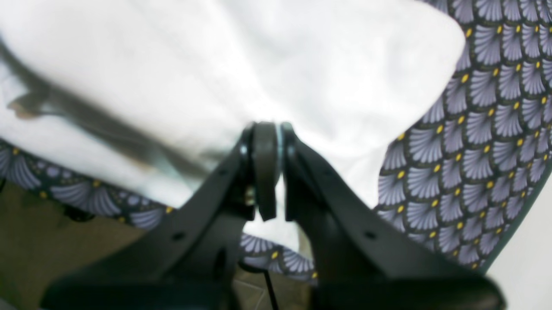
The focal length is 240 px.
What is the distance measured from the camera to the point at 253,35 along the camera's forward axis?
12.3 cm

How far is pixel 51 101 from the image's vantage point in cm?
10.8

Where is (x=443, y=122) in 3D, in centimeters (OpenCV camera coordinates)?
(11.9, -2.4, 16.8)

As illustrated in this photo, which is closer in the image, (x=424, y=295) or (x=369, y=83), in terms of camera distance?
(x=424, y=295)

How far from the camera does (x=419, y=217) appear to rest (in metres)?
0.186

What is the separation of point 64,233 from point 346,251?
3.321 feet

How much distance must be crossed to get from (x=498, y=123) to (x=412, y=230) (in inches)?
4.16

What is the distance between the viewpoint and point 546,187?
0.709ft

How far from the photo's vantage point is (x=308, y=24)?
123 millimetres

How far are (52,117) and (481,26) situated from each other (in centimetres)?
25.3

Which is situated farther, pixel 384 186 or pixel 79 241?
pixel 79 241

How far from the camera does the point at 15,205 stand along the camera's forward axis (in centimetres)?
71.2

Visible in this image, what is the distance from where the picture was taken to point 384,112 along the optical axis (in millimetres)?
140

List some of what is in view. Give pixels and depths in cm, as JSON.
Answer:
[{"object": "T-shirt", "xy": [215, 64], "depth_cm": 12.4}]

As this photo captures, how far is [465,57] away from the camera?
158 mm

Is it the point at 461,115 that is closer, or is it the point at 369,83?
the point at 369,83

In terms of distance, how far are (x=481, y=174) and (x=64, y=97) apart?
0.277 m

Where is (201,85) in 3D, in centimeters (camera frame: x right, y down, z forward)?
(-3.9, -3.7, 12.4)
